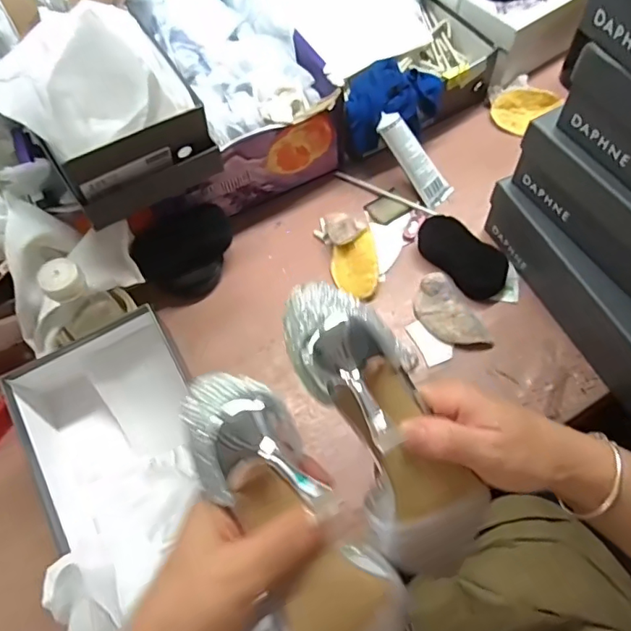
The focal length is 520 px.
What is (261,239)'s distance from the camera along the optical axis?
722mm

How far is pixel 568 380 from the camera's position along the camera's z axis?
0.607 metres

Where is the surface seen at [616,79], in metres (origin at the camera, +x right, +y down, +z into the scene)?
(0.266, -0.209, 0.444)

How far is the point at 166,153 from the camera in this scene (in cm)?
55.8

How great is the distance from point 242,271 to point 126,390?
0.218m

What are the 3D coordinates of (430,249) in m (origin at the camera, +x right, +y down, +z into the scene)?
(0.155, -0.091, 0.693)

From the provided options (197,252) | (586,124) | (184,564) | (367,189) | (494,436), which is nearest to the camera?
(184,564)

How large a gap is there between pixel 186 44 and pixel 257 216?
24.9 cm

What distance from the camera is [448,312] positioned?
64.0cm

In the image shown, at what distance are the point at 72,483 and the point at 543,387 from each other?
0.526 metres

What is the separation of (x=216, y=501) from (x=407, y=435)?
0.112 m

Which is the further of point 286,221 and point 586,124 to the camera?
point 286,221

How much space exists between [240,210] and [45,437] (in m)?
0.378

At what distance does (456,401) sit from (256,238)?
46.7 centimetres

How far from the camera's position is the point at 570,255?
0.581 m

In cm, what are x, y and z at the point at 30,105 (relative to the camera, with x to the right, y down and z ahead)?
(-25.7, -19.1, 46.5)

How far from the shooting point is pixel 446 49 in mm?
799

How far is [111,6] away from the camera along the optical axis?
0.561m

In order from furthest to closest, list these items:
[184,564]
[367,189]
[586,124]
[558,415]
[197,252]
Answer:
[367,189], [197,252], [558,415], [586,124], [184,564]

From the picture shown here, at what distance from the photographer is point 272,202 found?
0.757 metres

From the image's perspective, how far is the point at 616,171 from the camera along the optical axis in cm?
49.6

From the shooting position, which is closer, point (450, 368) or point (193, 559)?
point (193, 559)

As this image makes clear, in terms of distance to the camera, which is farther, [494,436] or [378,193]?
[378,193]
